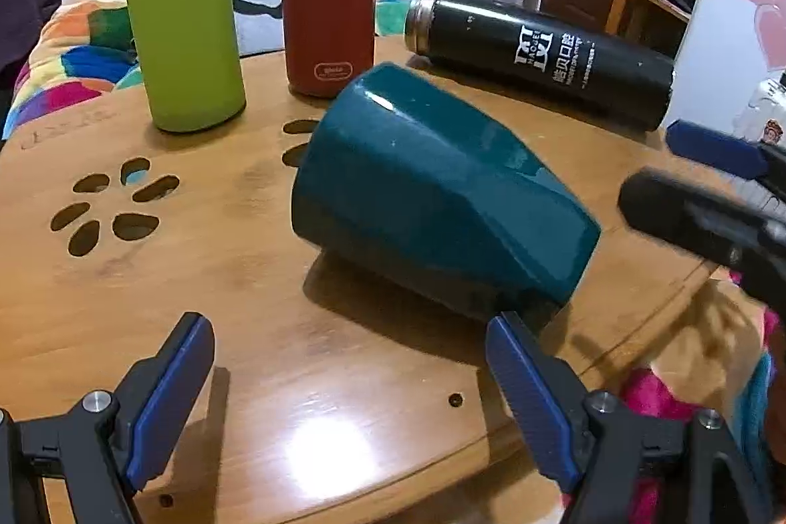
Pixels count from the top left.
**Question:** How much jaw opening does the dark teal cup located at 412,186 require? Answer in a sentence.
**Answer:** The true width of the dark teal cup located at 412,186 is 6.1 centimetres.

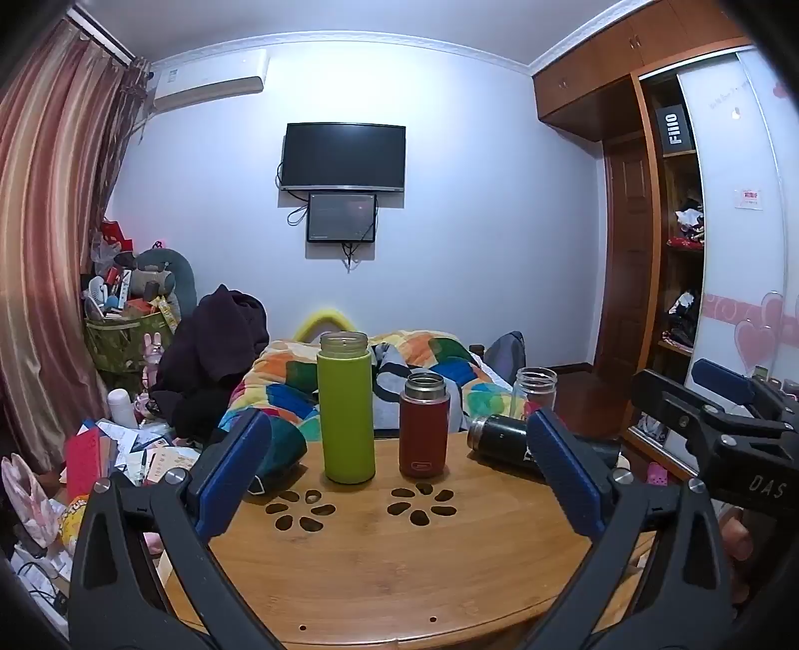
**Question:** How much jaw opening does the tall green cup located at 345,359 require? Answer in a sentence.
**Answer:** The true width of the tall green cup located at 345,359 is 6.0 centimetres.

